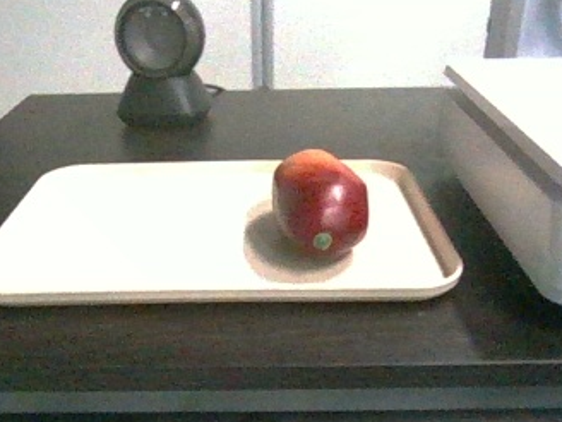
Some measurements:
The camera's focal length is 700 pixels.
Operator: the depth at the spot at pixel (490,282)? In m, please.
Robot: 0.420 m.
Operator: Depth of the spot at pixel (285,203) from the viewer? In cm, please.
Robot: 43.6 cm.
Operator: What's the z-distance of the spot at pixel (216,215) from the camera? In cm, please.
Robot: 51.9 cm.
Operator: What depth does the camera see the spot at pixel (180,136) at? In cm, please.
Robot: 71.0 cm.
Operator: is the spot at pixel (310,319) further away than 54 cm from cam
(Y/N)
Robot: N.
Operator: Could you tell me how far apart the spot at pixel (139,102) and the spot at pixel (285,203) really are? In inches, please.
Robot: 14.1 in.
